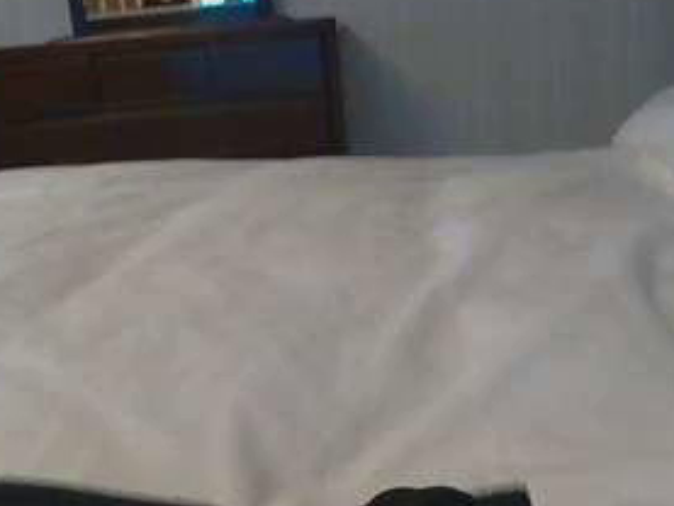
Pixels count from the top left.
Operator: Please estimate how far pixel (98, 15) lies from pixel (246, 251). (in meters)
Robot: 2.849
Operator: Camera-to-pixel (37, 49) range (meters)?
Robot: 3.016
Operator: Who is nearer to the camera, pixel (132, 429) or pixel (98, 15)?
Robot: pixel (132, 429)
Operator: What's the range from the camera to pixel (169, 242) (meters)?
Robot: 0.875
Operator: So which is further, pixel (246, 251) or pixel (74, 400)?
Robot: pixel (246, 251)
Operator: what's the real distance pixel (74, 400) to pixel (132, 429)
(in meters)
Robot: 0.054
